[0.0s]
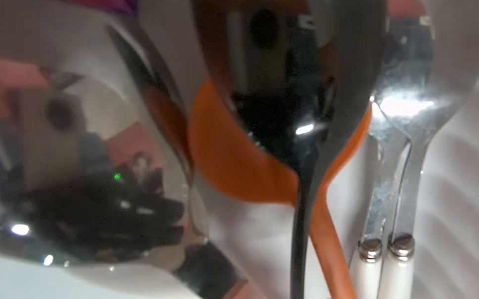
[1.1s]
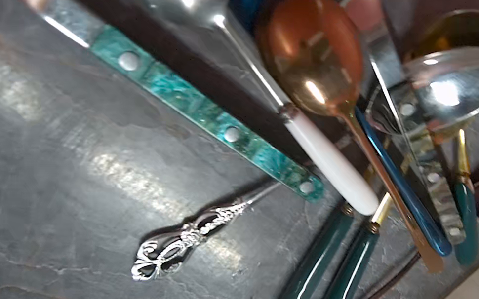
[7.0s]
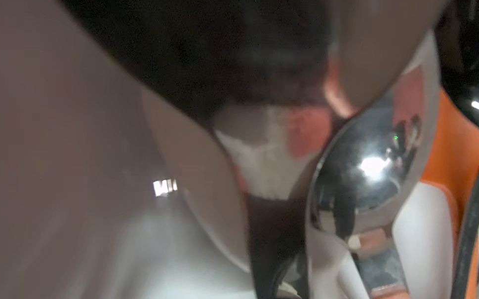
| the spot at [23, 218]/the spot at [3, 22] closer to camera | the spot at [3, 22] |
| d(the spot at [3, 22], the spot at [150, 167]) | 38 mm |
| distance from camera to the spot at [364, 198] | 69 mm |
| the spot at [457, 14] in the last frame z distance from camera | 61 mm |
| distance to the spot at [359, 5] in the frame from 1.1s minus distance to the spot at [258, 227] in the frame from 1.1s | -59 mm |
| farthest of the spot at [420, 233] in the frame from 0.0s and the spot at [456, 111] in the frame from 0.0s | the spot at [420, 233] in the frame from 0.0s |
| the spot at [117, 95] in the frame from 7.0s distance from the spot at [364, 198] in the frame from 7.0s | 58 mm |
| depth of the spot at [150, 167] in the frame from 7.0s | 87 mm |
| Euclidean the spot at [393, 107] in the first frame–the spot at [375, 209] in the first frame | 35 mm |
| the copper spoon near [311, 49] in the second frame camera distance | 120 mm |
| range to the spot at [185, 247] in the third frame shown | 99 mm |
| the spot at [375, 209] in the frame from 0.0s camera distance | 101 mm |
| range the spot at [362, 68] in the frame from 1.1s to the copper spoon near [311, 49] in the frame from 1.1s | 25 mm |
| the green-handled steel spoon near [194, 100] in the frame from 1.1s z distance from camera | 137 mm |
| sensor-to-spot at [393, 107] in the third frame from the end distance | 80 mm |
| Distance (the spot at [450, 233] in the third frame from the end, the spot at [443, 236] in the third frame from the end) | 4 mm |
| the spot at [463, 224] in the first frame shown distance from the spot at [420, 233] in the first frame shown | 20 mm |
